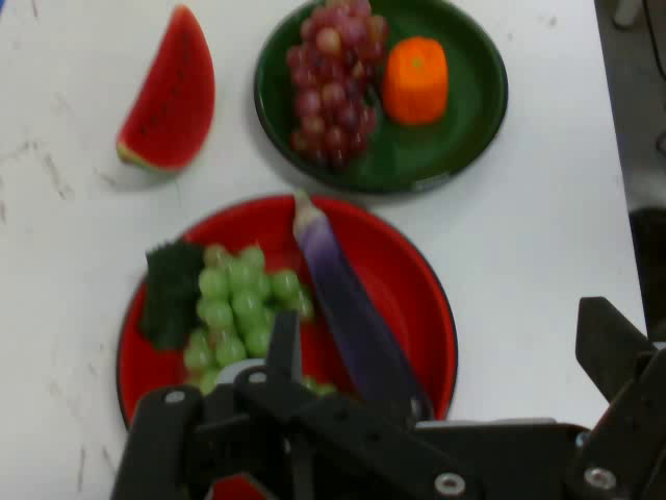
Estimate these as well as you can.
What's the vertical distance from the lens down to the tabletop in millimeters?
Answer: 470
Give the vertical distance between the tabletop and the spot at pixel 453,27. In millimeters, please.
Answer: 24
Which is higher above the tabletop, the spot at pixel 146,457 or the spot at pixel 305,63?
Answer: spot at pixel 146,457
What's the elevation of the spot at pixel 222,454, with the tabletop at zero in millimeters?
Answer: 338
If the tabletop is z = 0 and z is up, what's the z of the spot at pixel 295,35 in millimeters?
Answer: 25
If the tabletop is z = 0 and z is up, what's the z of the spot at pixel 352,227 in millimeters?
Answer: 28
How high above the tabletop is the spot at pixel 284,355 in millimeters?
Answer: 322
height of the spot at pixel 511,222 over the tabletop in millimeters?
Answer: 0
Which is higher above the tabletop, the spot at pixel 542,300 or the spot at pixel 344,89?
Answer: spot at pixel 344,89
